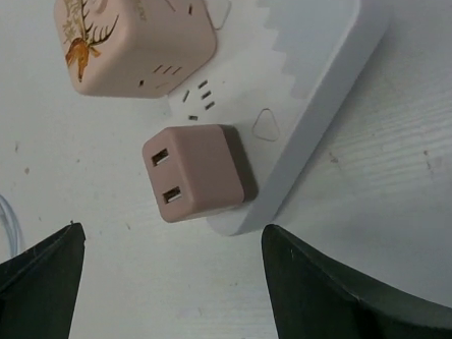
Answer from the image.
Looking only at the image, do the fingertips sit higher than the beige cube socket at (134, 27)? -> no
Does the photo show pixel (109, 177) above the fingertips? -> yes
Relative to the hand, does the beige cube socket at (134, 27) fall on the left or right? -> left
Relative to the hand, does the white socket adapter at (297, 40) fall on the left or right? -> right
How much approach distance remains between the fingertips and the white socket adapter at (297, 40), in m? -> 0.082
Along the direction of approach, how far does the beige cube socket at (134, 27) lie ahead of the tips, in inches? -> 3.0
